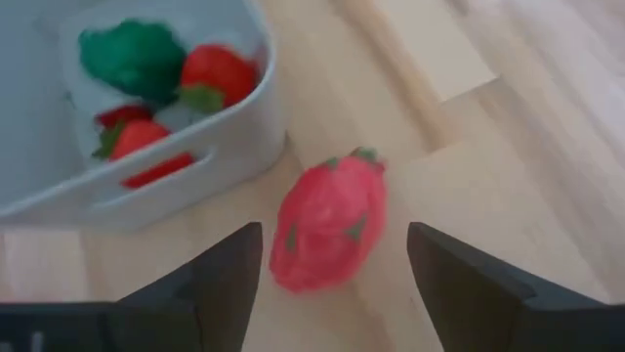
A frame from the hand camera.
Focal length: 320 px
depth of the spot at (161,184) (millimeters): 140
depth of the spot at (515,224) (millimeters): 167
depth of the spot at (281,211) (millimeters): 144
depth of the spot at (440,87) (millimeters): 195
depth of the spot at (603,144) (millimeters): 176
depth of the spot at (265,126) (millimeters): 138
